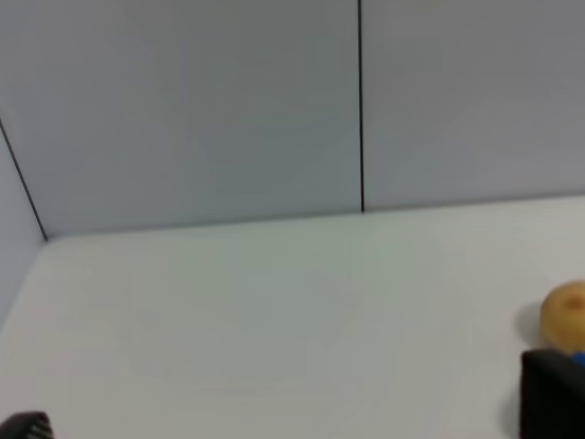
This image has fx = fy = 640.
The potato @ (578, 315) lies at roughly 461 mm from the camera.
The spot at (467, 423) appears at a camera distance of 437 mm.
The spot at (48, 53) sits 562 mm from the camera.
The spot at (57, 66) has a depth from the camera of 569 mm.
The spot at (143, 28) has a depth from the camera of 550 mm.
